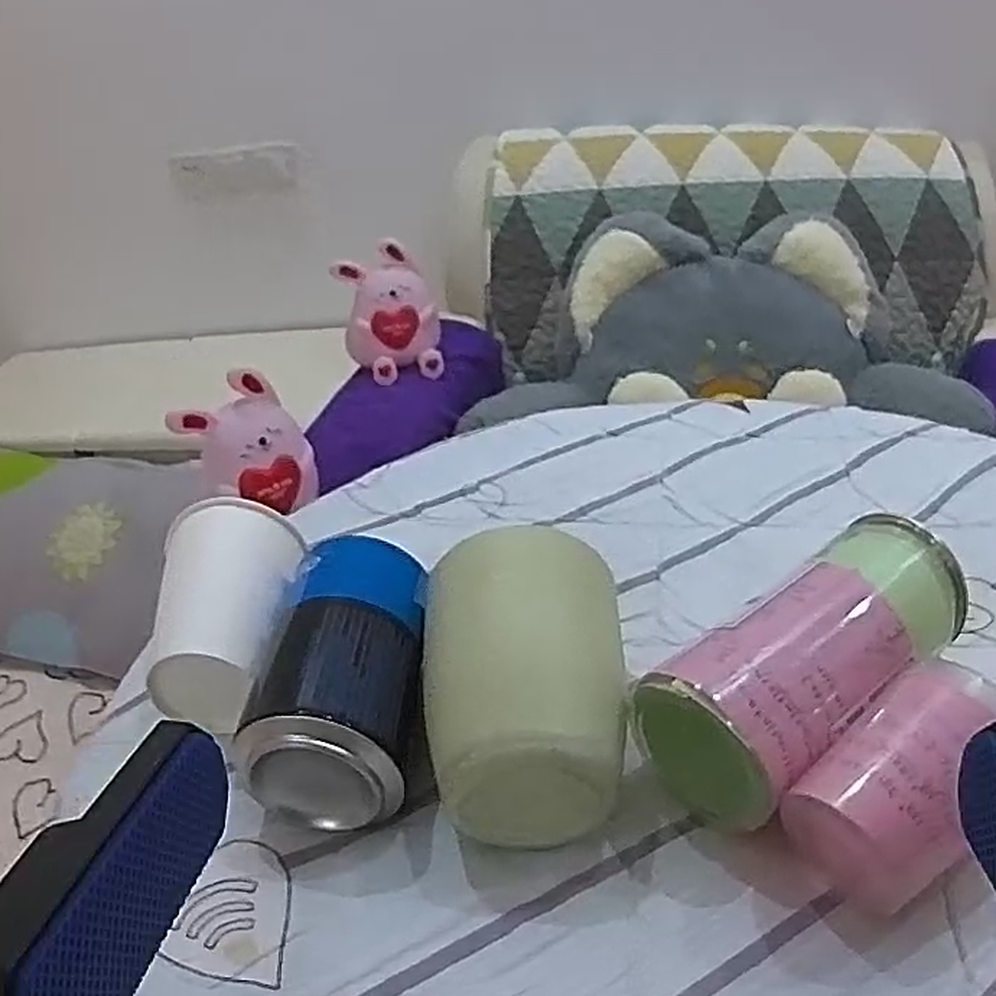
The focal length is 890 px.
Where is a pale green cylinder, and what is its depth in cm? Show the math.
Position in the image: (521, 645)
Endpoints: (423, 687), (624, 687)
Size in the image = 624 - 423 = 201 px
Physical size: about 6.9 cm
Depth = focal length * physical size / size in the image = 890 * 6.9 / 201 = 30.6 cm
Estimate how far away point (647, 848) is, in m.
0.29
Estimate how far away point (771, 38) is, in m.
1.13
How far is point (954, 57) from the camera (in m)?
1.09
